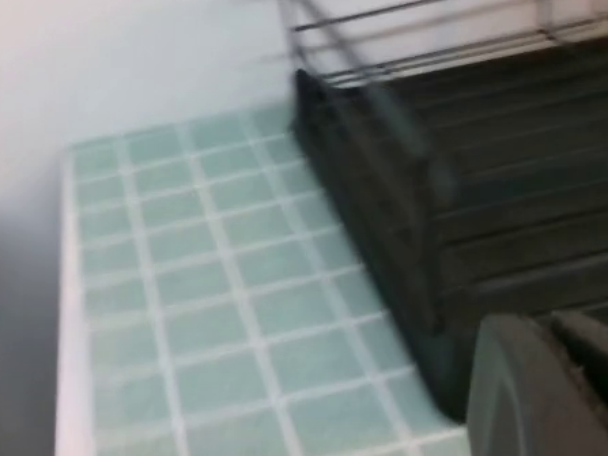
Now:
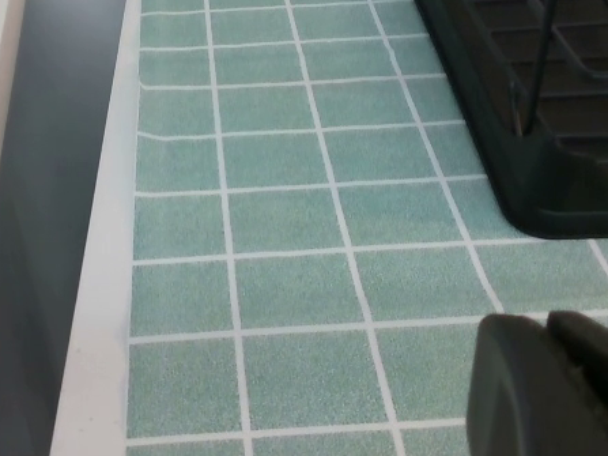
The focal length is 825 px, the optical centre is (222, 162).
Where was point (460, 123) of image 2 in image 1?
[383, 314]
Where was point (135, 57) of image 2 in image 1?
[79, 296]
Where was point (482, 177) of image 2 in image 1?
[410, 369]
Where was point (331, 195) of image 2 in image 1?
[277, 412]
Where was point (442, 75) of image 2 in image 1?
[360, 266]
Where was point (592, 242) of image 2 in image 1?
hidden
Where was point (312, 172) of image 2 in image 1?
[257, 389]
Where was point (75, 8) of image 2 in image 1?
[14, 234]
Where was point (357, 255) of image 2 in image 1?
out of view
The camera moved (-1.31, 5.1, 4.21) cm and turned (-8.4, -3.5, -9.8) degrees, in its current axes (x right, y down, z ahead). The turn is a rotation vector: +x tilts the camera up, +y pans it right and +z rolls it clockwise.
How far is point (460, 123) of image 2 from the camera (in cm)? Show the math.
Same point in image 1: (383, 314)
Lens distortion: small
With the camera's turn undone = (383, 314) rotated by (8.4, 3.5, 9.8) degrees = (414, 222)
Shift in y = 222 - 123 = 99 px
Pixels from centre = 222 - 162 = 60 px
Depth = (focal length * move down - pixels from centre * move ahead) / shift = (825 * 5.1 - 60 * 4.21) / 99 = (4207.5 - 252.6) / 99 = 3954.9 / 99 = 39.9 cm
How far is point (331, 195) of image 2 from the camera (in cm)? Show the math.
Same point in image 1: (277, 412)
Lens distortion: small
With the camera's turn undone = (277, 412) rotated by (8.4, 3.5, 9.8) degrees = (293, 296)
Shift in y = 296 - 195 = 101 px
Pixels from centre = 296 - 162 = 134 px
Depth = (focal length * move down - pixels from centre * move ahead) / shift = (825 * 5.1 - 134 * 4.21) / 101 = (4207.5 - 564.14) / 101 = 3643.36 / 101 = 36.1 cm
